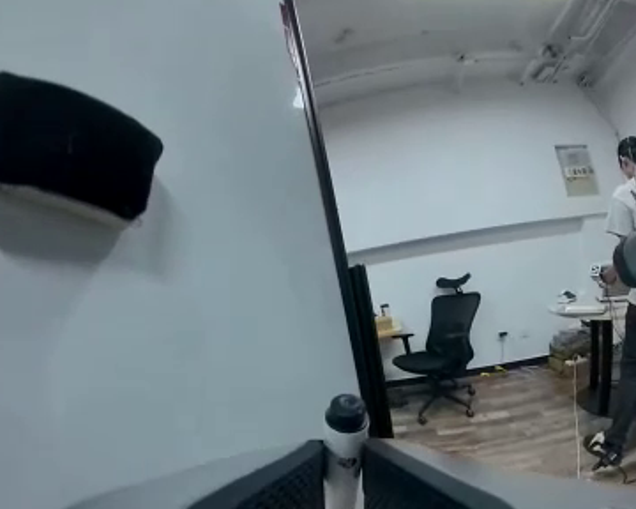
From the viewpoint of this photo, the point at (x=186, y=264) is 0.173 metres away.
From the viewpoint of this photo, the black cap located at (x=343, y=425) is 0.095 metres away.
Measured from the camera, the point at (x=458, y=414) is 1.675 metres away.
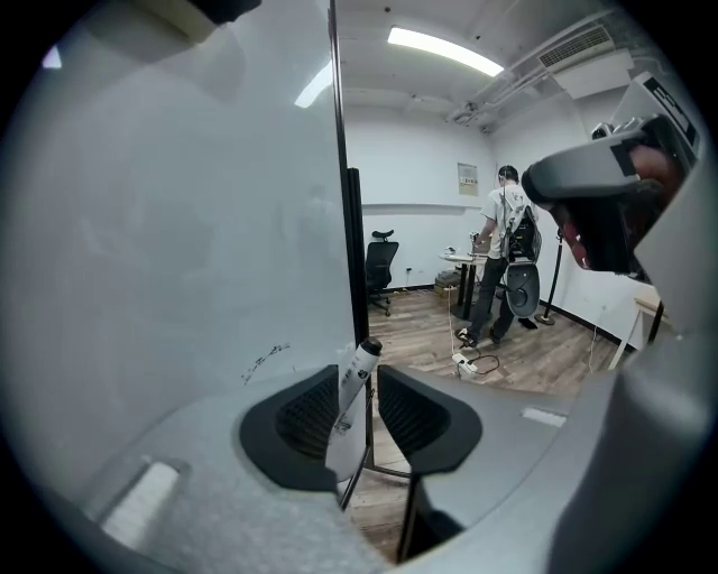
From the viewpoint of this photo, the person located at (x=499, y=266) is 1.332 metres away.
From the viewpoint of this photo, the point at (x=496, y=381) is 1.104 metres away.
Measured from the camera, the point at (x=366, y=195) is 2.372 metres away.
